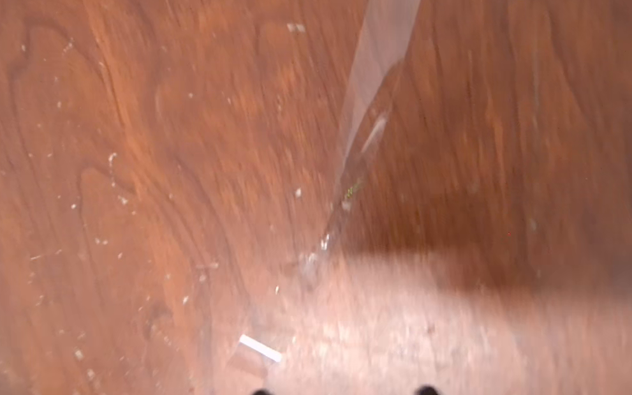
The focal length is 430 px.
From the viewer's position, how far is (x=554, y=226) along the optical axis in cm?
10.3

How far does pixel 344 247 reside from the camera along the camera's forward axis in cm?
12.2

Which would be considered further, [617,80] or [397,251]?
[397,251]

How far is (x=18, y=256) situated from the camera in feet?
0.542

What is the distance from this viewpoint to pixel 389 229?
116 mm

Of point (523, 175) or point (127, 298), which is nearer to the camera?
point (523, 175)

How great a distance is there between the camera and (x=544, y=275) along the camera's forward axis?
0.107 metres

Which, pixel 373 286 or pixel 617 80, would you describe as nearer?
pixel 617 80

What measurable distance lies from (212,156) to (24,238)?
8.4cm

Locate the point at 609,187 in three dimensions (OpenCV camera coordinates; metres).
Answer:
(0.070, -0.002, 0.097)

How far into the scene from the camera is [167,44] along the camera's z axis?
125 mm

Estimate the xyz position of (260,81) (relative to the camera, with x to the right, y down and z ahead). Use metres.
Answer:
(-0.015, -0.030, 0.118)

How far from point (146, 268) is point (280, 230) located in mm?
51

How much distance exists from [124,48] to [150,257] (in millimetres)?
62

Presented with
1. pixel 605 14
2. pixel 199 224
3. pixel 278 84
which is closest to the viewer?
pixel 605 14

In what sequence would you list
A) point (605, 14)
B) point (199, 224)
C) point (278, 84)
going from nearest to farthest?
point (605, 14), point (278, 84), point (199, 224)

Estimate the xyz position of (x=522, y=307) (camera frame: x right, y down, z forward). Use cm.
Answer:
(5.5, 2.7, 11.1)

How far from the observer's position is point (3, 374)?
0.184 metres

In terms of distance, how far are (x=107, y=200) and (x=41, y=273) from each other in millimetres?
43

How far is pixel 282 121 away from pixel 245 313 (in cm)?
5.9

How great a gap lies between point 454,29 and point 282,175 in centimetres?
5.8

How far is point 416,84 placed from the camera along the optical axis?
10.4cm

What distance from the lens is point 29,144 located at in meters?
0.150
